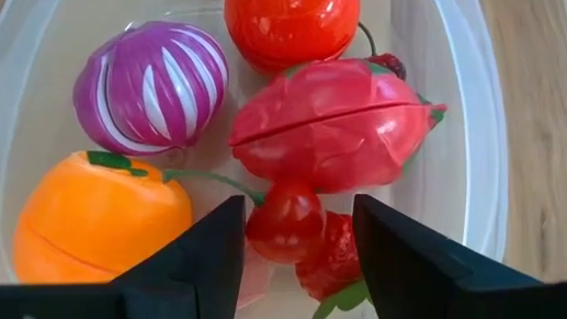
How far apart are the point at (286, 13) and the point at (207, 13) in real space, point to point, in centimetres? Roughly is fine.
I get 7 centimetres.
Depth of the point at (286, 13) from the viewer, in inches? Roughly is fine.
5 inches, roughly.
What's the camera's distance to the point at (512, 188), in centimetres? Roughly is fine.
It's 16 centimetres away.
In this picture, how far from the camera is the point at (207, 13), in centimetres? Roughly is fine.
I'd say 18 centimetres.
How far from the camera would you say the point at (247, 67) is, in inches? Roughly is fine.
I'd estimate 7 inches.
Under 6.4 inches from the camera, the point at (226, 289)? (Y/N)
Y
